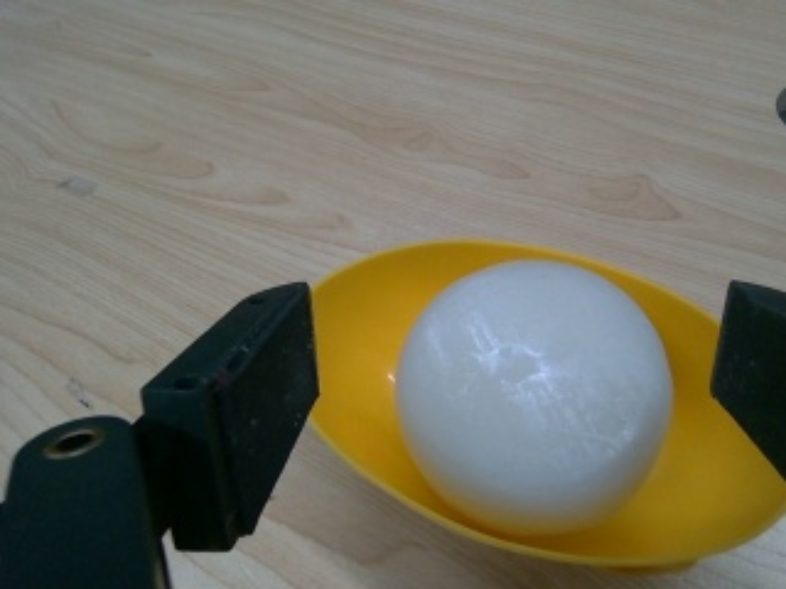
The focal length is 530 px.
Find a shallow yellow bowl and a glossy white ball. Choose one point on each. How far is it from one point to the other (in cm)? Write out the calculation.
Shallow yellow bowl: pixel (711, 496), depth ≈ 12.6 cm
Glossy white ball: pixel (534, 374), depth ≈ 12.0 cm
Offset across the image ≈ 5.3 cm
Depth offset = 12.6 - 12.0 = 0.6 cm
Straight-line distance = sqrt(offset across the image^2 + depth offset^2) = sqrt(5.3^2 + 0.6^2) = 5.3 cm
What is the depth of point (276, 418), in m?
0.078
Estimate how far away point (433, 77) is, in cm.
29.2
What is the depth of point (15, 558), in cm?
4.8
